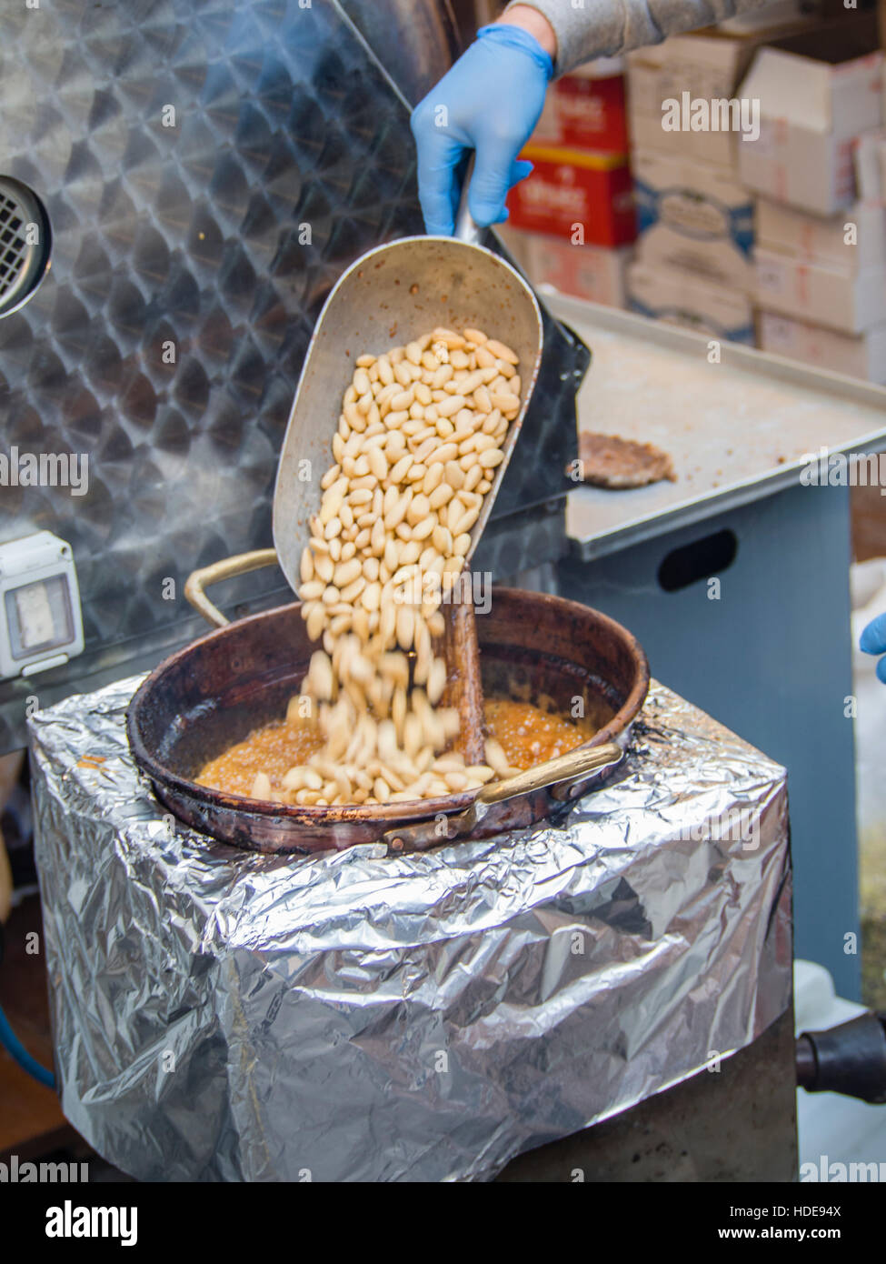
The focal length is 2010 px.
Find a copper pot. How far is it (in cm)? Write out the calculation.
Location: (274, 671)
Endpoints: (130, 736), (642, 702)
Size in the image = sqrt((642 - 130)^2 + (736 - 702)^2) = 513 px
Real size: about 39.2 cm
Depth = focal length * real size / size in the image = 2010 * 39.2 / 513 = 153.6 cm
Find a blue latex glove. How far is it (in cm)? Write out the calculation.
Location: (481, 125)
Endpoints: (437, 234), (518, 26)
Size in the image = sqrt((518 - 437)^2 + (234 - 26)^2) = 223 px
Real size: about 17.5 cm
Depth = focal length * real size / size in the image = 2010 * 17.5 / 223 = 157.7 cm
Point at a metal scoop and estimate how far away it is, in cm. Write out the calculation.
Location: (383, 324)
Endpoints: (273, 528), (482, 248)
Size in the image = sqrt((482 - 273)^2 + (528 - 248)^2) = 349 px
Real size: about 27.2 cm
Depth = focal length * real size / size in the image = 2010 * 27.2 / 349 = 156.7 cm
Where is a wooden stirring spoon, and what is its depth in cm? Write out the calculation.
Location: (465, 670)
Endpoints: (465, 566), (471, 761)
Size in the image = sqrt((471 - 465)^2 + (761 - 566)^2) = 195 px
Real size: about 14.5 cm
Depth = focal length * real size / size in the image = 2010 * 14.5 / 195 = 149.5 cm
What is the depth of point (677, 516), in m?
1.841
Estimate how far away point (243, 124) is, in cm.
152.7
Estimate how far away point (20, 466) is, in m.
1.503
